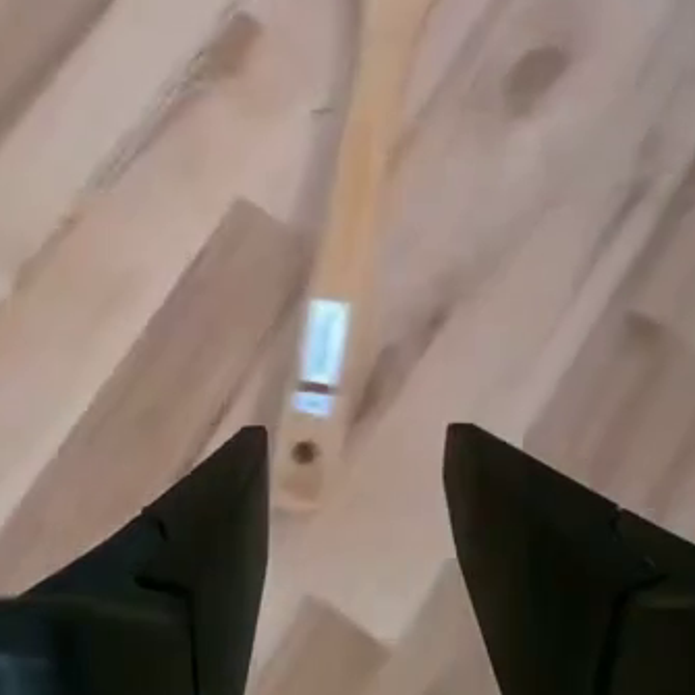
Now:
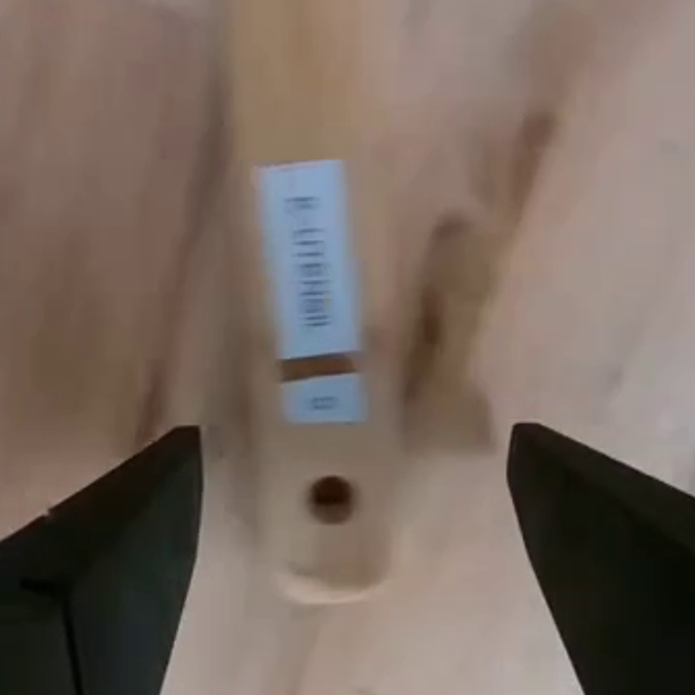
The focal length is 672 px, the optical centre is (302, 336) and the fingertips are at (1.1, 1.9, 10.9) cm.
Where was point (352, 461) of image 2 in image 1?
[319, 435]
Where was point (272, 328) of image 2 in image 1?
[300, 366]
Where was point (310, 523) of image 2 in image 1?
[292, 464]
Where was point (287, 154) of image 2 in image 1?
[329, 296]
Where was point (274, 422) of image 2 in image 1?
[288, 408]
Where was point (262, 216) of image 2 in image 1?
[310, 318]
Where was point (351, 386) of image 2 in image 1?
[327, 400]
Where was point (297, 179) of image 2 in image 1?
[329, 307]
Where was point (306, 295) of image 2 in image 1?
[318, 355]
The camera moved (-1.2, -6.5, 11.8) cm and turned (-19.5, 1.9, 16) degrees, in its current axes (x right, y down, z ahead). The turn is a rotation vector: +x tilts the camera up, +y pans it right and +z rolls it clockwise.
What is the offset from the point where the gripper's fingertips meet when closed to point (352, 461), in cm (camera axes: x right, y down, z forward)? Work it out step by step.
In image 1: (319, 435)
Lens distortion: small
With the camera's turn undone = (319, 435) rotated by (19.5, -1.9, -16) degrees = (291, 201)
Parallax in y = 201 - 461 = -260 px
Pixels from centre = 201 - 336 = -135 px
Depth = (focal length * move down - pixels from centre * move ahead) / parallax = (672 * (-6.5) - (-135) * 11.8) / (-260) = (-4368 - (-1593)) / (-260) = -2775 / (-260) = 10.7 cm
Right of the camera = (x - centre x) * depth / focal length = (352 - 302) * 10.7 / 672 = 0.8 cm
Down from the camera = (y - centre y) * depth / focal length = (461 - 336) * 10.7 / 672 = 2.0 cm
Offset = (right, down, depth) - fingertips = (0.8, 2.0, 10.7) - (1.1, 1.9, 10.9) = (-0.3, 0.1, -0.2) cm
Between the fingers? yes
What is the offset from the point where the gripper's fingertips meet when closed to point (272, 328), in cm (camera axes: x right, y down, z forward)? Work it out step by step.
In image 1: (300, 366)
Lens distortion: small
With the camera's turn undone = (300, 366) rotated by (19.5, -1.9, -16) degrees = (253, 137)
Parallax in y = 137 - 328 = -191 px
Pixels from centre = 137 - 336 = -199 px
Depth = (focal length * move down - pixels from centre * move ahead) / parallax = (672 * (-6.5) - (-199) * 11.8) / (-191) = (-4368 - (-2348.2)) / (-191) = -2019.8 / (-191) = 10.6 cm
Right of the camera = (x - centre x) * depth / focal length = (272 - 302) * 10.6 / 672 = -0.5 cm
Down from the camera = (y - centre y) * depth / focal length = (328 - 336) * 10.6 / 672 = -0.1 cm
Offset = (right, down, depth) - fingertips = (-0.5, -0.1, 10.6) - (1.1, 1.9, 10.9) = (-1.6, -2.0, -0.3) cm
Between the fingers? no
